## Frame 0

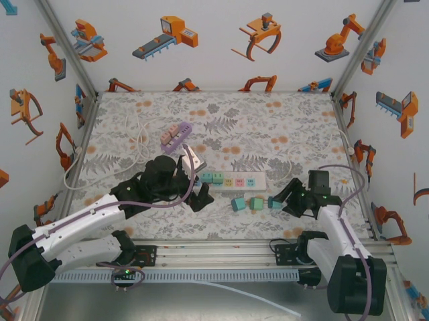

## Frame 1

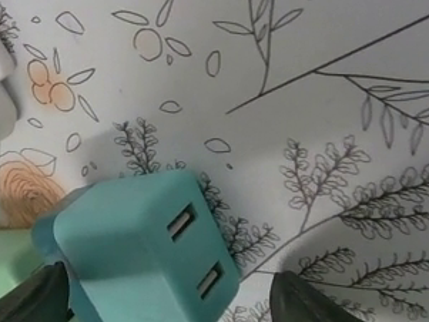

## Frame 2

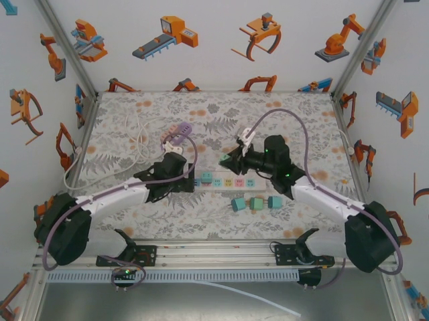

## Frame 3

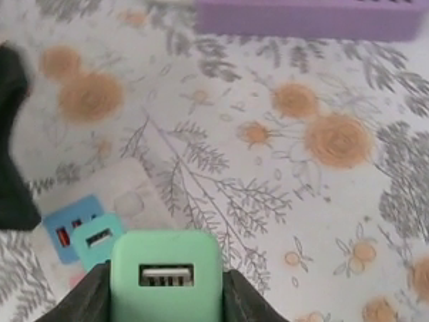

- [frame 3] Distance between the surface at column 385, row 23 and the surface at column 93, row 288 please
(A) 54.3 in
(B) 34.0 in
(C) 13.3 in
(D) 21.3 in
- C
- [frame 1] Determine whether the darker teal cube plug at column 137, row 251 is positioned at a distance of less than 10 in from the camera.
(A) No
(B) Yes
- B
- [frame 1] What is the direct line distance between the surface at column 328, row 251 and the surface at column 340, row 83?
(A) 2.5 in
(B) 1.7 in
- B
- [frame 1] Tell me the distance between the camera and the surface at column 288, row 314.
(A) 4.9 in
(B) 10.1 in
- A
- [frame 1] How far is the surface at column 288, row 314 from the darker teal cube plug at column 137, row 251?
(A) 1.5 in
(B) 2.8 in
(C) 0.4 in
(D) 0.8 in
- A
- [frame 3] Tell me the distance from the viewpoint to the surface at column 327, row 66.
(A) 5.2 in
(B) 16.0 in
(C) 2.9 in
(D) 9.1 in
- B
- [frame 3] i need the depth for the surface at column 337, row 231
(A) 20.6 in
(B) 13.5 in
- B
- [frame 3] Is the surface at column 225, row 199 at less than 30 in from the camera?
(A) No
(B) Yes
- B
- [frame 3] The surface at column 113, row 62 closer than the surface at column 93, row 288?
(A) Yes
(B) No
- B
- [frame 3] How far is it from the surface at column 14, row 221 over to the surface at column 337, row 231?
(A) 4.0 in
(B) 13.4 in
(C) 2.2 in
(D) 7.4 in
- D
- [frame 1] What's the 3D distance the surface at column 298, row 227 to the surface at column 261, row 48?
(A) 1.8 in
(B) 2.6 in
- A
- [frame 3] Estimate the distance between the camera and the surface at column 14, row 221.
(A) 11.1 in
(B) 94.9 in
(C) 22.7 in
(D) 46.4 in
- A
